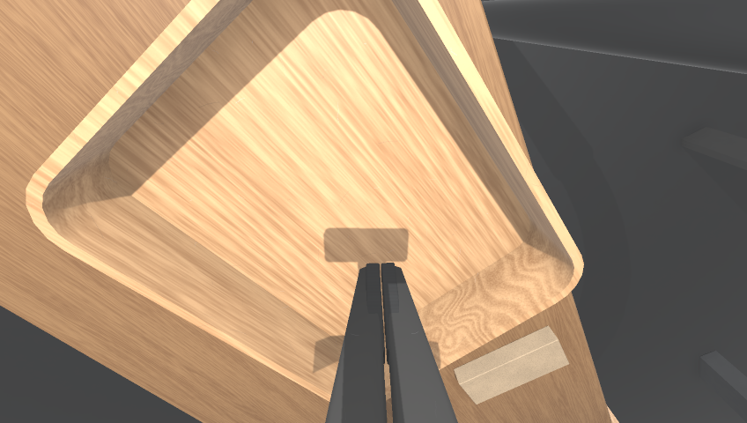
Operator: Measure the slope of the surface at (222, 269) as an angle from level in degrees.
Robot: 90°
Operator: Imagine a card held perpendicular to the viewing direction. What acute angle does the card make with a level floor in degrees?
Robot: 31°
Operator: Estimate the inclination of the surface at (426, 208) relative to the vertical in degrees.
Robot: 90°
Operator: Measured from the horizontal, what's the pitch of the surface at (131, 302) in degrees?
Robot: 0°
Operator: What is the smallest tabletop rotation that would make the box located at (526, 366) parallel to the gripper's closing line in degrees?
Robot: 30°
